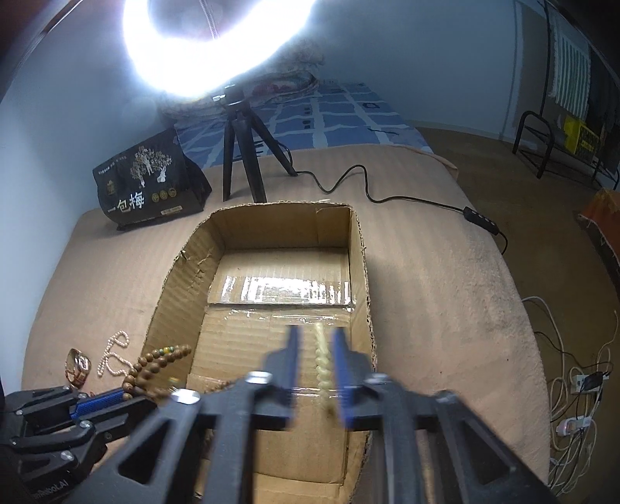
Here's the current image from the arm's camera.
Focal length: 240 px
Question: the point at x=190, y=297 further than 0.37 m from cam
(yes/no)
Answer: No

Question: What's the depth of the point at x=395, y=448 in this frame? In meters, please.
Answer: Approx. 0.047 m

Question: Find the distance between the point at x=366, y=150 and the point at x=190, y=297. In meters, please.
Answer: Approx. 0.418 m

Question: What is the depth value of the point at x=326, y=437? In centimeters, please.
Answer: Approx. 15.4 cm

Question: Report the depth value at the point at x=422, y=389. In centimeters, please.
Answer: Approx. 17.2 cm

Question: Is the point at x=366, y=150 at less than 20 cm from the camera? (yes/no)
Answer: No

